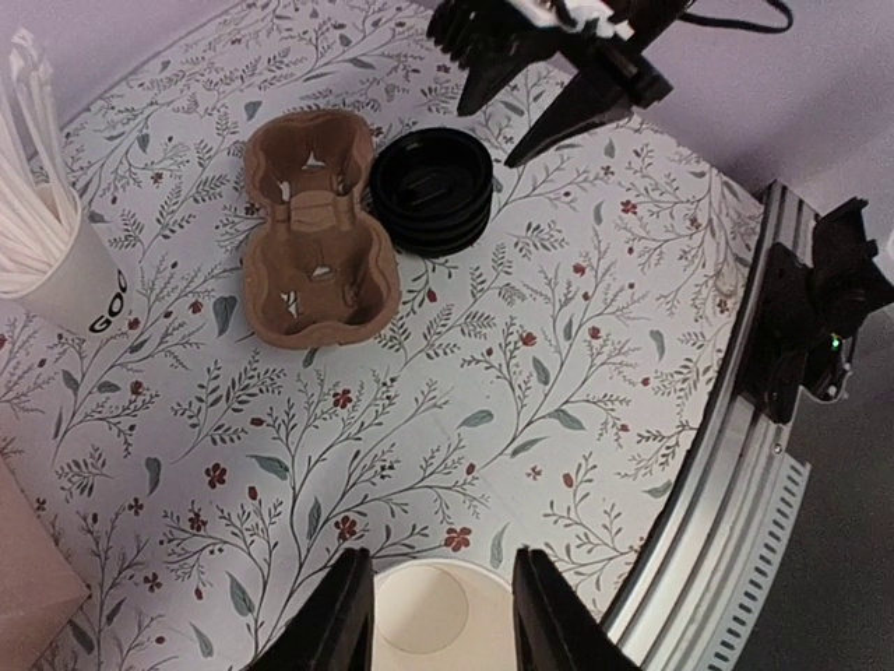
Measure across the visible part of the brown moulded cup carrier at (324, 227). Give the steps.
Actual span ≈ 9.1 cm
Edge pixels: (251, 236), (378, 222)
Span in the image = √((378 - 251)² + (236 - 222)²) = 128 px
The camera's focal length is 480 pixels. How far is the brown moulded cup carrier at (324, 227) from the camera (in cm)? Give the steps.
Depth = focal length × actual span / span in the image = 480 × 9.1 / 128 = 34.1 cm
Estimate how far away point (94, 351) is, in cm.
30.8
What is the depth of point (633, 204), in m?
0.422
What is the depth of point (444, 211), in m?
0.333
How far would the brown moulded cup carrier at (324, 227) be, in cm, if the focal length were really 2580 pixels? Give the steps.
Depth = focal length × actual span / span in the image = 2580 × 9.1 / 128 = 183.4 cm
